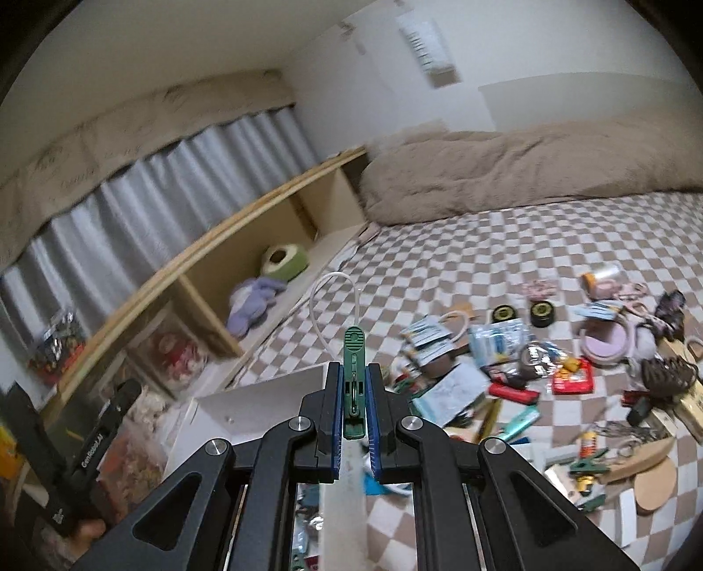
How far away does the point at column 491, row 385 sit from the point where this was shot, in inches? Roughly is fine.
=> roughly 13in
How far away does the point at column 367, row 533 sit from the point where this was shot, in inches? Roughly is fine.
=> roughly 9in
How far away does the point at column 344, row 134 sit from the point where this was shot, in inches? Roughly is fine.
=> roughly 45in
How far away does the point at column 397, row 146 sit from the point where this was shot, in inches? Roughly is fine.
=> roughly 36in
How far away does the point at column 333, row 328 sit from the point where this was shot, in inches? Roughly is fine.
=> roughly 24in
How far away does the point at column 193, row 376 sit from the point where this was shot, in inches? Roughly is fine.
=> roughly 23in
